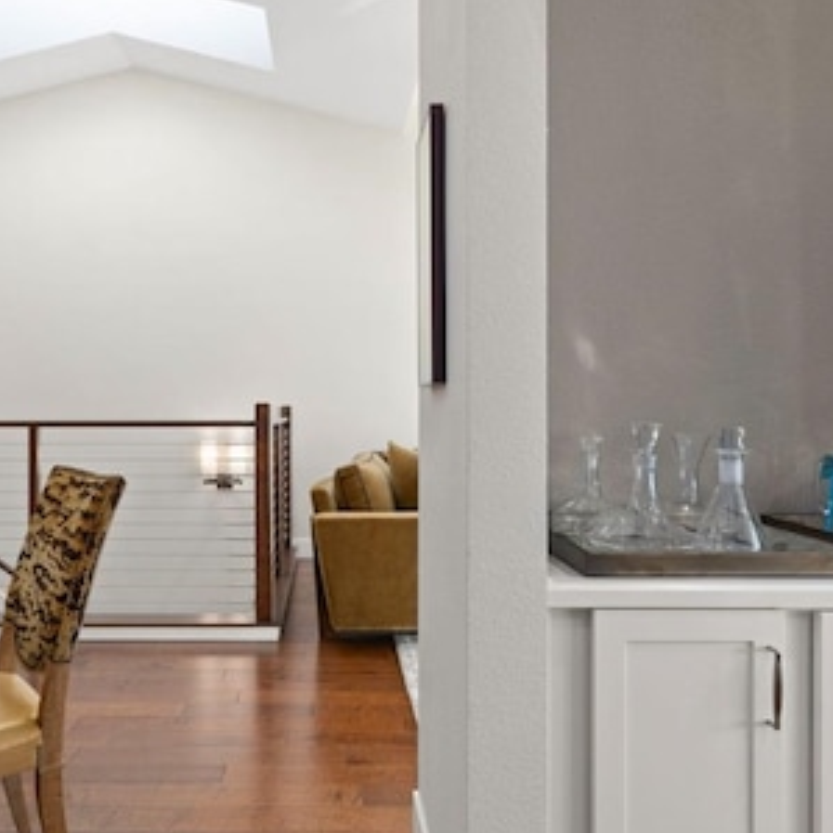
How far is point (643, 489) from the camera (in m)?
2.135
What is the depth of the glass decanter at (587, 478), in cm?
227.7
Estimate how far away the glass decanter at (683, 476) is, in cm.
235.4
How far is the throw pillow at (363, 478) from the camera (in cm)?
521.1
